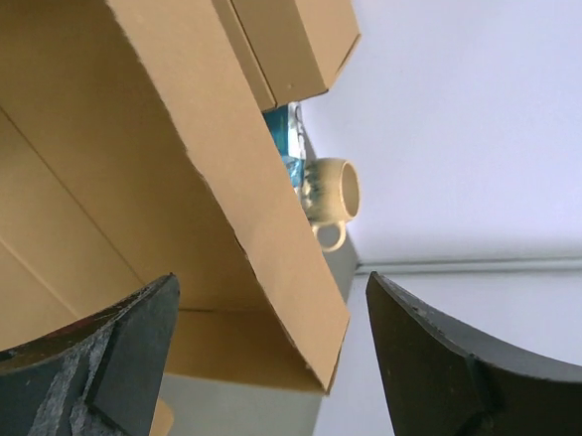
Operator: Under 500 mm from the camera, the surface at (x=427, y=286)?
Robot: no
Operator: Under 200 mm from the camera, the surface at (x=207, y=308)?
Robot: no
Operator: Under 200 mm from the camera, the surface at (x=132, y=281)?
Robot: no
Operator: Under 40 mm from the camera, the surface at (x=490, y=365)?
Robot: no
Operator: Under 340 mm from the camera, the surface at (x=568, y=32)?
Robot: no
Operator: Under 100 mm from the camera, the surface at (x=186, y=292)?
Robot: no
